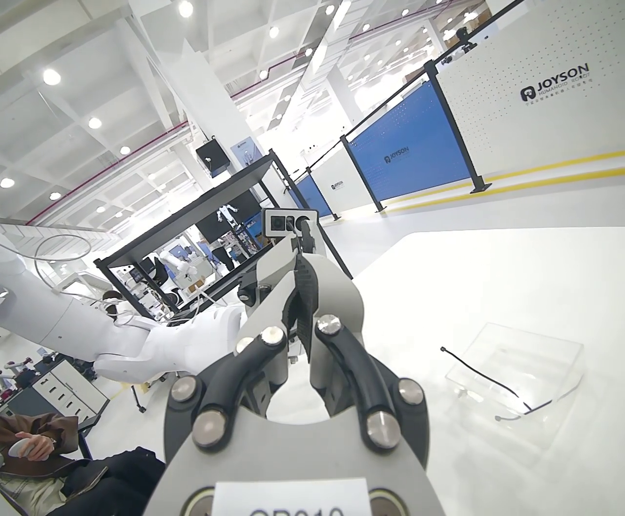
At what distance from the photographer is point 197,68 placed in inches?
113.47

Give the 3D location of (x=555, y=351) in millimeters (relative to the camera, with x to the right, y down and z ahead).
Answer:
(290, 107, 247)

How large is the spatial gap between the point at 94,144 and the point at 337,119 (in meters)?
4.566

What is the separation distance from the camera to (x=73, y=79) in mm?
2566

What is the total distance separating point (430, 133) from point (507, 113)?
2.166 feet

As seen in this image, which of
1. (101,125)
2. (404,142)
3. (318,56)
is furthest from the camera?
(318,56)

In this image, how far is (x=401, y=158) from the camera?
8.126 feet

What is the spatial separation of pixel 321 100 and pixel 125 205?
462.1 centimetres

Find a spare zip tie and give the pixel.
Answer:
(495,381)

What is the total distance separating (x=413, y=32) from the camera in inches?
176.54

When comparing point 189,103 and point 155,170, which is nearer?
point 189,103

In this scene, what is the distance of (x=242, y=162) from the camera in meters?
3.035

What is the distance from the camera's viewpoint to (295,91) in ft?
16.363

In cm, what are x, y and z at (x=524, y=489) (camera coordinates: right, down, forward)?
(18.7, 19.4, 17.1)

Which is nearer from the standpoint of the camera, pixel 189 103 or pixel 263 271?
pixel 263 271

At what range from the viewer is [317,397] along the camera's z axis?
37.2cm

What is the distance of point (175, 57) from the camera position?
9.092ft

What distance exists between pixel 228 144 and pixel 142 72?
166.8 centimetres
